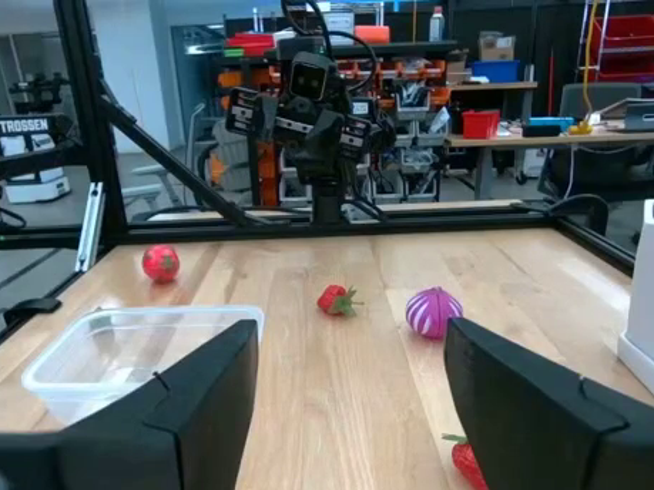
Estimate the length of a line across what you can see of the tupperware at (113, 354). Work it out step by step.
True size ≈ 16.4 cm
Edge pixels: (29, 392), (223, 305)
Size in the image = √((223 − 29)² + (392 − 305)²) = 213 px
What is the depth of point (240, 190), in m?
2.766
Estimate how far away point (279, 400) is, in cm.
37.4
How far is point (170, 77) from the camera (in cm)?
432.0
